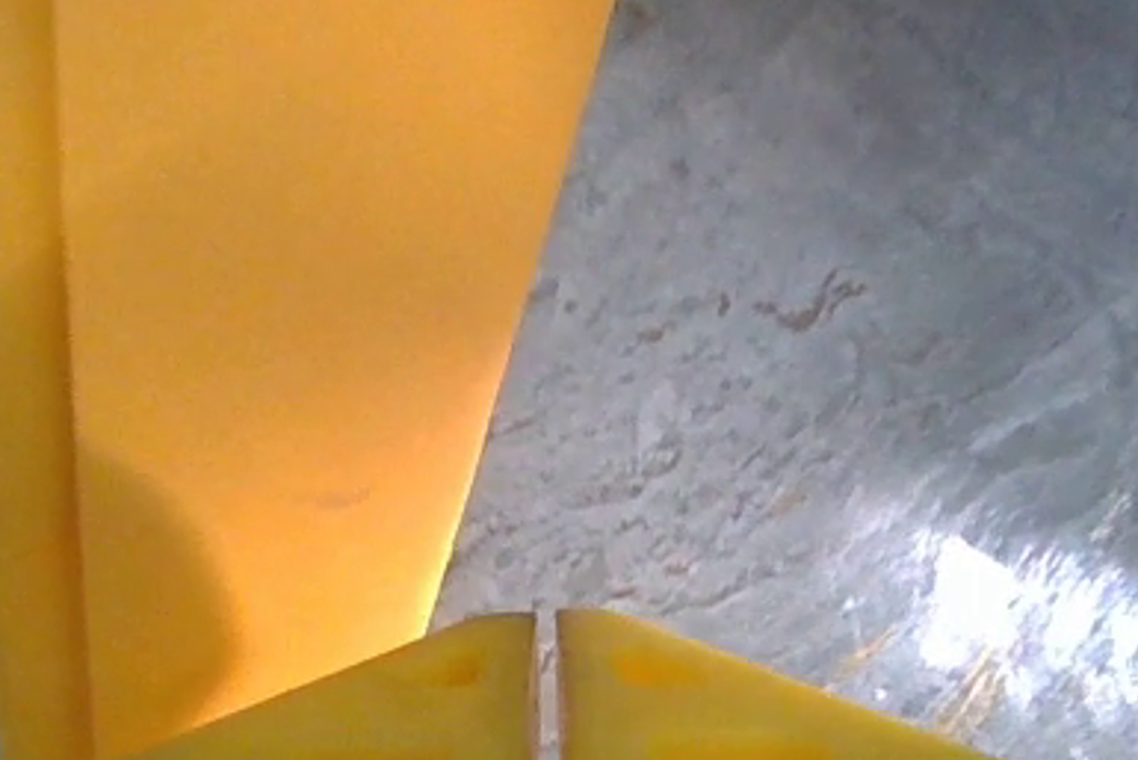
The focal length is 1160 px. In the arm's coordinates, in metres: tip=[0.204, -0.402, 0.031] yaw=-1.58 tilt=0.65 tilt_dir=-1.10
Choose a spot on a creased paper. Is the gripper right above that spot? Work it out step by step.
Creased paper: pixel (305, 119)
Where the gripper would land: (449, 602)
Gap right in the picture ≈ -0.012 m
Gap up in the picture ≈ 0.044 m
Picture right, in the arm's axes = (cos(yaw), sin(yaw)) = (cos(-1.58), sin(-1.58)) = (-0.009, -1.000)
Picture up, in the arm's axes = (-sin(yaw), cos(yaw)) = (1.000, -0.009)
Move = gap right · picture right + gap up · picture up = -0.012 · (-0.009, -1.000) + 0.044 · (1.000, -0.009) = (0.044, 0.012) m
Target = tip + move = (0.204, -0.402) + (0.044, 0.012) = (0.248, -0.390) m
Length of the move = √(0.044² + 0.012²) = 0.046 m
Lined up (within 0.02 m)? 0.046 ≥ 0.02, so no
